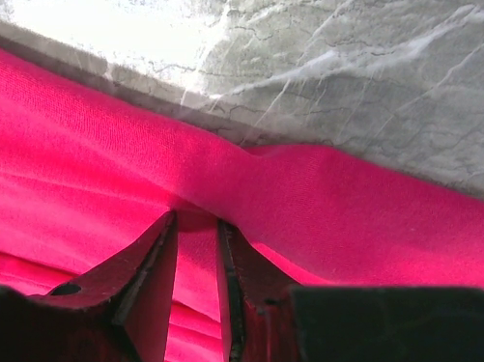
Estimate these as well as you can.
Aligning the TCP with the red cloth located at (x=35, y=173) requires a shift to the left.
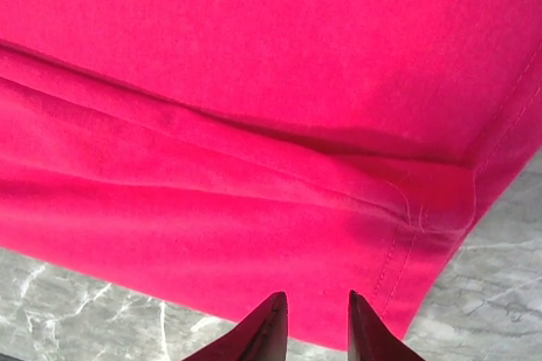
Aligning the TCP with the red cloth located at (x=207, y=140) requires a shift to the left.
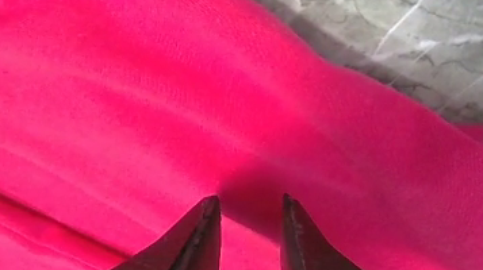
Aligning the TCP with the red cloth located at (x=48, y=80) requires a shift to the left.
